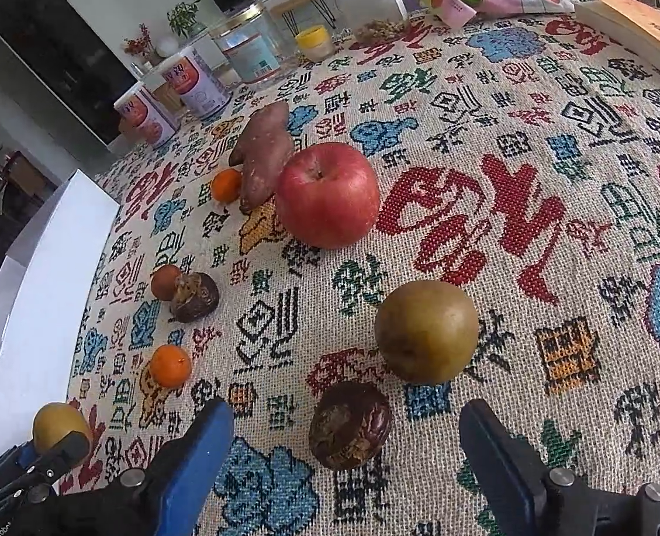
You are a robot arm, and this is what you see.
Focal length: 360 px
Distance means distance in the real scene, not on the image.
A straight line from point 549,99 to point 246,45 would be 386 mm long.
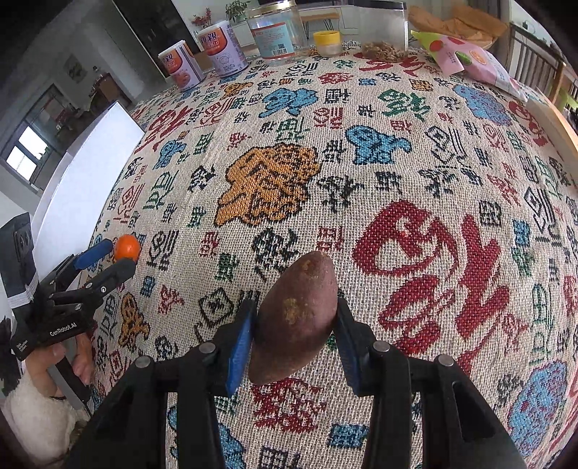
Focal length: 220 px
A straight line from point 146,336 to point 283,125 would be 247 mm long.
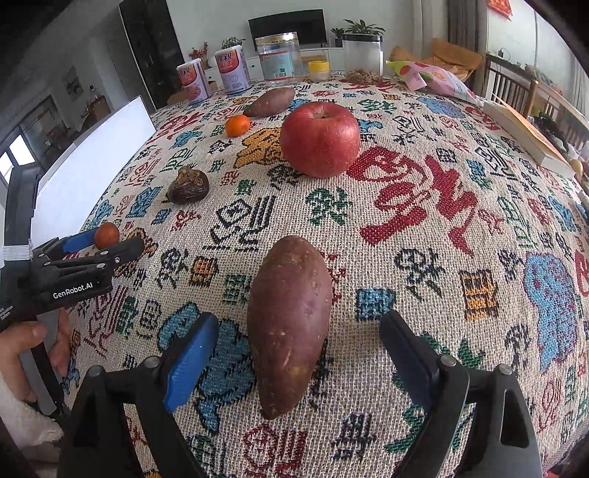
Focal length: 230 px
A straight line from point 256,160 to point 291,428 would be 230 mm long.
